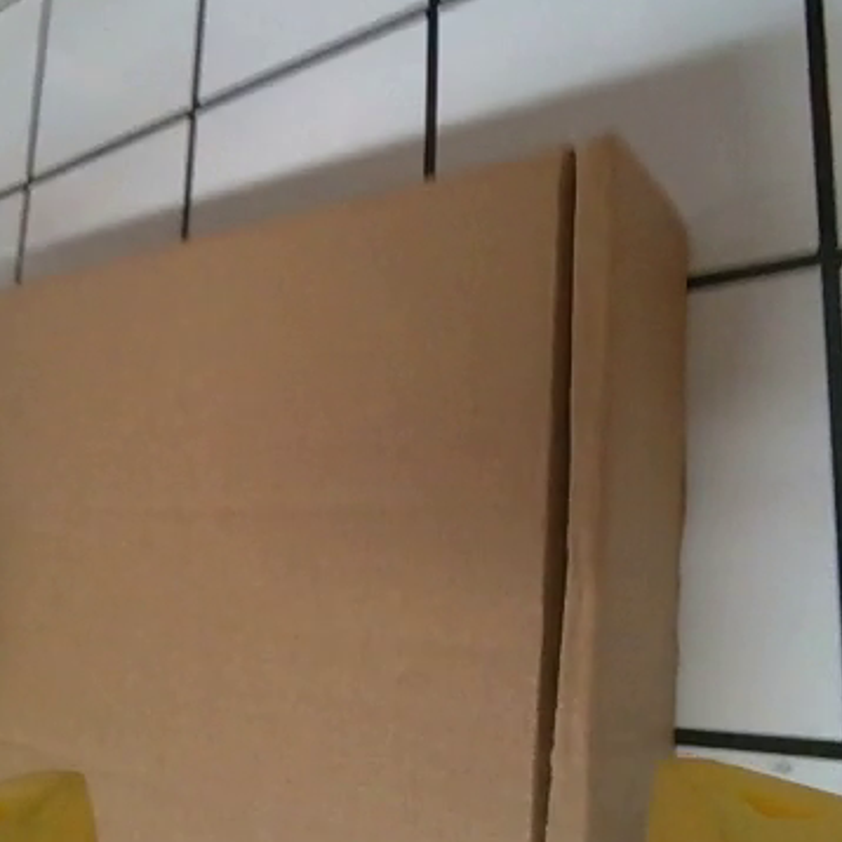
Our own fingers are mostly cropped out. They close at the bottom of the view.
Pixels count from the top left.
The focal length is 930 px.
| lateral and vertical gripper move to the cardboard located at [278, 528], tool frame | Left by 1.7 cm, down by 2.9 cm |
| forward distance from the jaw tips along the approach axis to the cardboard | 10.8 cm |
